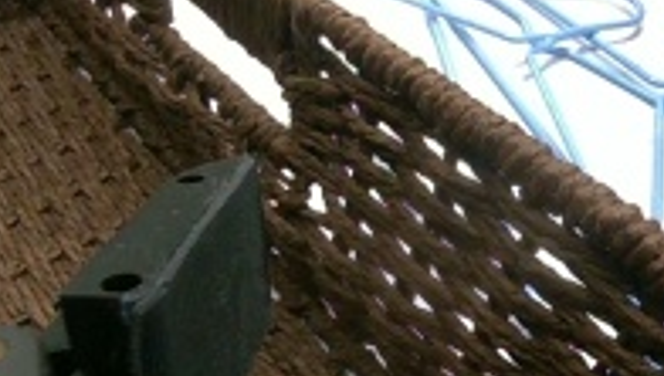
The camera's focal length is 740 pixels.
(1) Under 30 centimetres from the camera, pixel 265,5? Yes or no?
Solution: yes
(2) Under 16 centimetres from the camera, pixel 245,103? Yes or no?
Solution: no
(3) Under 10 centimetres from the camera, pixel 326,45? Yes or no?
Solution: no
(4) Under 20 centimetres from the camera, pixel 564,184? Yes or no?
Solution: yes
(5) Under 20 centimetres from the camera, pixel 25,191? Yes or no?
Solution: no
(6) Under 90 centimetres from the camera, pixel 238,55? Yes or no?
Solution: yes
